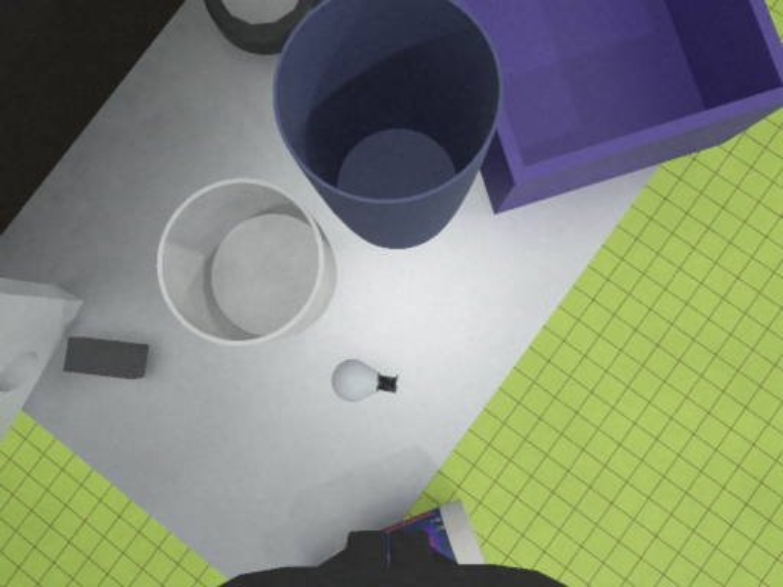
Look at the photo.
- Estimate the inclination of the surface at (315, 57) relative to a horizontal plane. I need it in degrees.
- 90 deg
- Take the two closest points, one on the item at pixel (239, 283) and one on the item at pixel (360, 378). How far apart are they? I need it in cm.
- 3.3cm
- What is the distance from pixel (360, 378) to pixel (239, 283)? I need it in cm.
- 11.4cm
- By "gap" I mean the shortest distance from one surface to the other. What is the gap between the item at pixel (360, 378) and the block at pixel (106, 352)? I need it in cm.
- 14.0cm
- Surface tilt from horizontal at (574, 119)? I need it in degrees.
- 0 deg
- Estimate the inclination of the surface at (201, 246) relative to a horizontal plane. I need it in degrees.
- 87 deg
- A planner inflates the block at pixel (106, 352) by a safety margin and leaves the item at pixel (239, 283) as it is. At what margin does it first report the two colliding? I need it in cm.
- 5.8cm
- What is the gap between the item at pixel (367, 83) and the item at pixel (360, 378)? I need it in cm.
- 8.1cm
